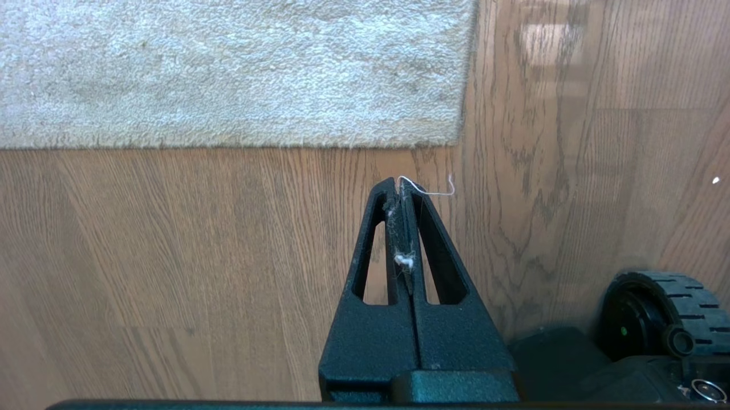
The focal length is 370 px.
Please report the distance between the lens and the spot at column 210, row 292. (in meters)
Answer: ~0.533 meters
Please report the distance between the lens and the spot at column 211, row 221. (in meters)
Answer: ~0.485 meters
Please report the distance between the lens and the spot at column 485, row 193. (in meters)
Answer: ~0.455 meters
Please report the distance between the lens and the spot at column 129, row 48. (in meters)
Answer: ~0.393 meters
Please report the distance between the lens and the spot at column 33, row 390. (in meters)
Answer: ~0.632 meters
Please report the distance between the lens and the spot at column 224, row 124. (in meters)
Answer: ~0.420 meters
